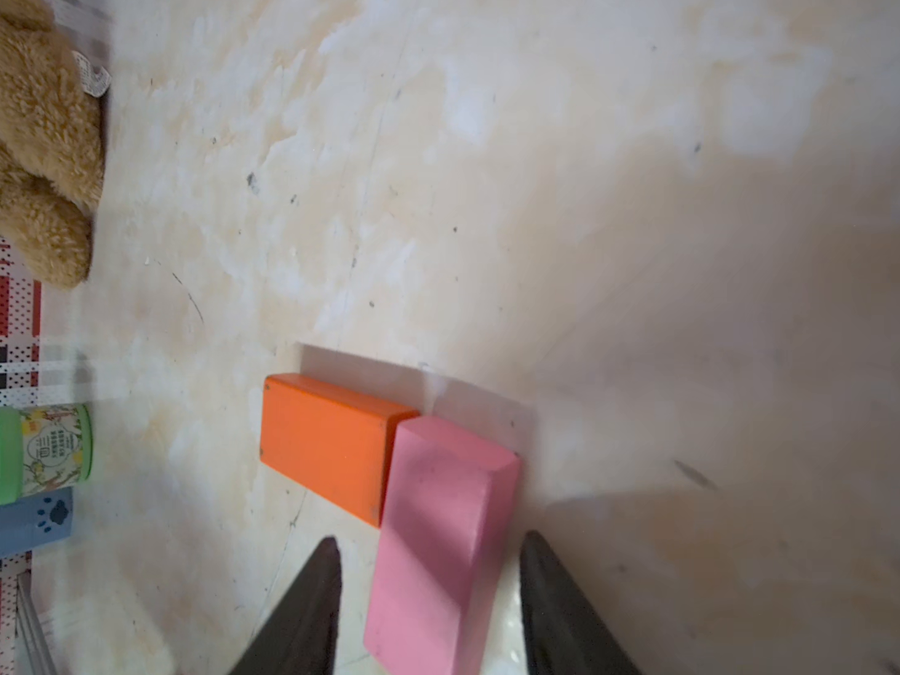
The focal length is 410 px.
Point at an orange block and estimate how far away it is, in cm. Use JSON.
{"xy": [330, 427], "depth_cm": 12.1}
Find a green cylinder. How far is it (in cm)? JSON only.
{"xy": [39, 438], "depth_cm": 30.6}
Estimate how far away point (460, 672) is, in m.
0.095
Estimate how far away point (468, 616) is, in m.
0.093
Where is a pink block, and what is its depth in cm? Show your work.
Pixel: (453, 474)
Opposite edges: (378, 553), (499, 573)
Span in pixels = √((499 − 378)² + (573 − 553)²) = 123 px
Real span ≈ 3.0 cm
Depth = focal length × real span ÷ span in pixels = 410 × 3.0 ÷ 123 = 10.0 cm
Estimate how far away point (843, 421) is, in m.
0.066
